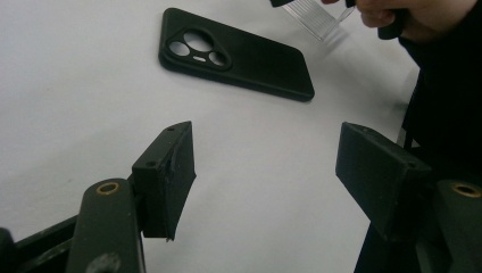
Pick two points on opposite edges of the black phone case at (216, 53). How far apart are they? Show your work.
Physical size ≈ 16.3 cm
Edge pixels: (161, 35), (311, 85)
Apparent size = √((311 - 161)² + (85 - 35)²) = 158 px
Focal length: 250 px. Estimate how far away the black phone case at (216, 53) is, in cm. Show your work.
Distance from the camera = focal length × physical size / apparent size = 250 × 16.3 / 158 = 25.8 cm
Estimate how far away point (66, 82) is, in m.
0.170
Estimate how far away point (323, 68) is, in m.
0.322
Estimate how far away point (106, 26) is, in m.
0.207
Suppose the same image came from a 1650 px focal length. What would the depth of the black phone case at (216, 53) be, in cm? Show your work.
Distance from the camera = focal length × physical size / apparent size = 1650 × 16.3 / 158 = 170.2 cm
